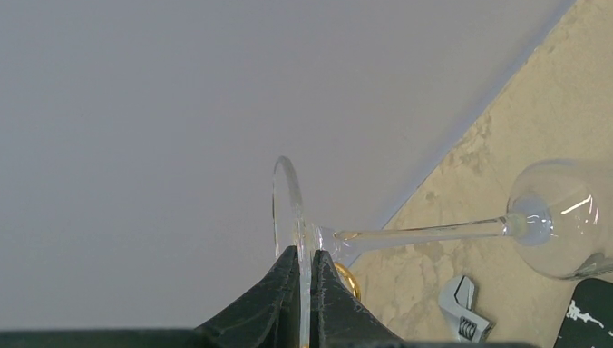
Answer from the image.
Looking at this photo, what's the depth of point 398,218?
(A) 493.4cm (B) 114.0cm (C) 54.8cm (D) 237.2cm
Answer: C
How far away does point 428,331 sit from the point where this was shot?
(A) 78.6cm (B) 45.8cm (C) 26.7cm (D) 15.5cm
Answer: B
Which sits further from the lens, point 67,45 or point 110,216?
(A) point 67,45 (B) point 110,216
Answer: B
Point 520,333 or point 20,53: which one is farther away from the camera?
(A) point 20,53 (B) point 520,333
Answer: B
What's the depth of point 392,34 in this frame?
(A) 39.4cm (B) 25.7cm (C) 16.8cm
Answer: A
